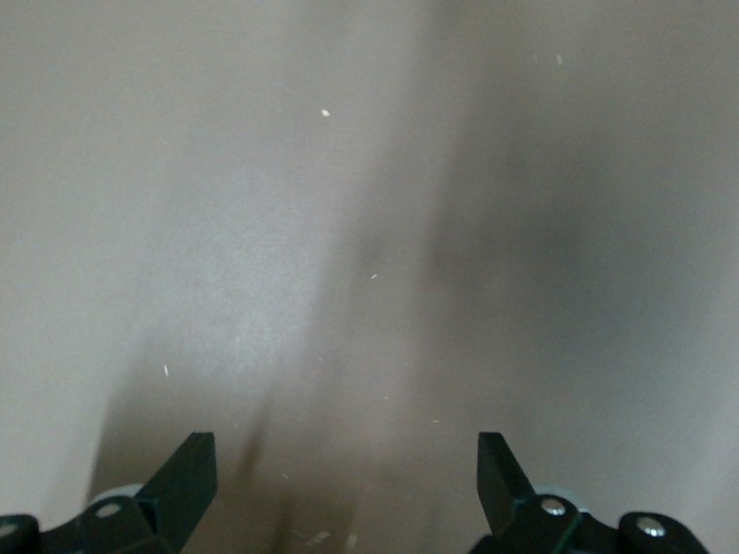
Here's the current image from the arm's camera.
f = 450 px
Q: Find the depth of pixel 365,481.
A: 297 millimeters
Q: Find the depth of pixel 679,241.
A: 289 millimeters
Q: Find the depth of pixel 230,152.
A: 270 millimeters
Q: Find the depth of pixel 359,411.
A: 292 millimeters
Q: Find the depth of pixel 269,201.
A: 275 millimeters
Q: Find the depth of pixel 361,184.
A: 277 millimeters
